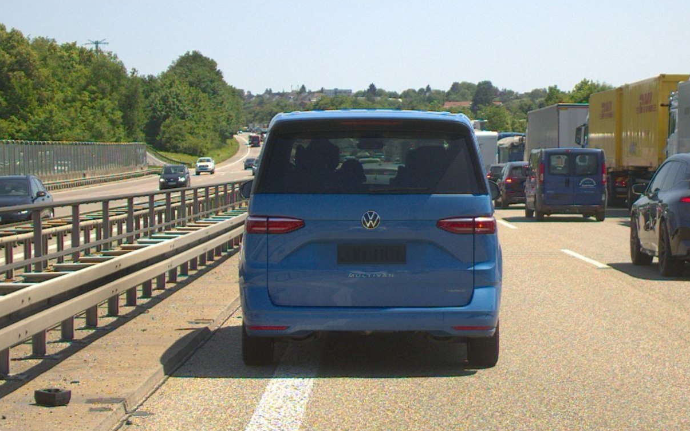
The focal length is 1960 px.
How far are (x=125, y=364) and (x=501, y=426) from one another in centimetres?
352

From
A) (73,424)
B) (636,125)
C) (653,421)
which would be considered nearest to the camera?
(73,424)

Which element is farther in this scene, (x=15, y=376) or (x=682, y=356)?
(x=682, y=356)

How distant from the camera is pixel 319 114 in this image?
45.4ft

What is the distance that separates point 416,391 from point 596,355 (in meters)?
2.96

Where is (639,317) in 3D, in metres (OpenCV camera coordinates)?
(2.90, 1.00, 19.30)

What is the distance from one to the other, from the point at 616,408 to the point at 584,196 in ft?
129

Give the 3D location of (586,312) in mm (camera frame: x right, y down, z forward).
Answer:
(2492, 992, 20191)

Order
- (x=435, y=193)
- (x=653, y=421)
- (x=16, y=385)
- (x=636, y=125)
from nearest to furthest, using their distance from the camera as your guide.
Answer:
(x=653, y=421) → (x=16, y=385) → (x=435, y=193) → (x=636, y=125)

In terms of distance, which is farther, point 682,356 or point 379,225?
point 682,356

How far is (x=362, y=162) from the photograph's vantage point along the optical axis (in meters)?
13.7

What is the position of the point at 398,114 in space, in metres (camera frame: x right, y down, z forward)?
(0.38, -0.71, 13.81)

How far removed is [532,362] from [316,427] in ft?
13.3

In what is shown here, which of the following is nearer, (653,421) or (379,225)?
(653,421)

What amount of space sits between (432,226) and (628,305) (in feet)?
26.2

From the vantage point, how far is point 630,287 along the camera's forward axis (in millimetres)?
24271

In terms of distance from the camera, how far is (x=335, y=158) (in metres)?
14.9

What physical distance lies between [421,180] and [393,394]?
1.61 meters

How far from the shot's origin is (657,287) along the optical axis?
24042 millimetres

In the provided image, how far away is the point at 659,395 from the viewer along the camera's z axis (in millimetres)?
12756

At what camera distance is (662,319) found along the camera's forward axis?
19.3 metres

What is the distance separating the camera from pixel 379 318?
13.3 meters

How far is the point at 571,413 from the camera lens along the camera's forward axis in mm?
11835
